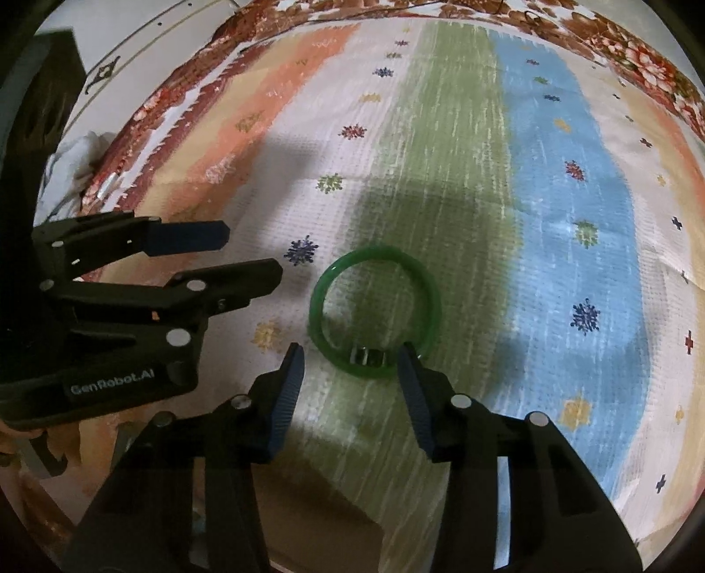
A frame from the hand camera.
Input: Which object, the surface at (579, 227) or the surface at (196, 172), has more distance to the camera?
Output: The surface at (196, 172)
Input: Give the depth of the surface at (153, 191) relative to the camera. Give it in inches.
Output: 10.1 inches
Input: From the camera's point of view, which is nearer: the surface at (244, 161) or the surface at (239, 338)?
Output: The surface at (239, 338)
Input: Estimate depth: the surface at (554, 205). Give it in inches.
Output: 5.7 inches
Input: Distance of the surface at (362, 305) from the lens, in inches?
Output: 6.1 inches
